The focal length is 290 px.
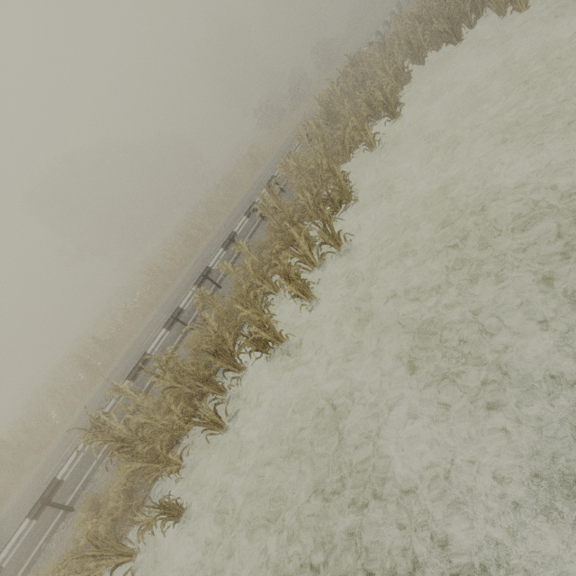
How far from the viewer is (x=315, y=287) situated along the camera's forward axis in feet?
27.6

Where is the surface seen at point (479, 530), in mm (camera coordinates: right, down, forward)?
(2052, 2602, 3090)

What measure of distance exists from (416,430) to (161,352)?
9823mm

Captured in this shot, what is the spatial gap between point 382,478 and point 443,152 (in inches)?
330

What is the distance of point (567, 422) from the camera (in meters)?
3.14

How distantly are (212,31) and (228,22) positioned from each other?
9.75 ft

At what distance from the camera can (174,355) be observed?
732cm

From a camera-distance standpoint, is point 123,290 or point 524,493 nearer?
point 524,493

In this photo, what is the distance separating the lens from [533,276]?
4.36 m

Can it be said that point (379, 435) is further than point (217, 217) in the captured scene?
No

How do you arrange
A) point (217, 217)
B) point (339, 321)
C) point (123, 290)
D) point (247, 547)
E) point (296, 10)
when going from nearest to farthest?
point (247, 547), point (339, 321), point (217, 217), point (123, 290), point (296, 10)

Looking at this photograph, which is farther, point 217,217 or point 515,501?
point 217,217

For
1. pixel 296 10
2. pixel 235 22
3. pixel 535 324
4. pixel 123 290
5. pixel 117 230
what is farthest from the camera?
pixel 296 10

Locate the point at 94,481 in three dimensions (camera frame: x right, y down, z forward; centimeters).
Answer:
(-569, 572, 849)

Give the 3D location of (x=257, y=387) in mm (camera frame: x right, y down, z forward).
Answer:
(-767, 2530, 7328)

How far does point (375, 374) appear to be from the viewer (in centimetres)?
518

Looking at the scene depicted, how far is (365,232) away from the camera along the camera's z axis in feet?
27.6

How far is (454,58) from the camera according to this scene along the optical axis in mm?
11438

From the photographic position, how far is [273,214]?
1040cm

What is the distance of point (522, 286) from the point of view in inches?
172

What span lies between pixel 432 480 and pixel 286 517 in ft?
8.08
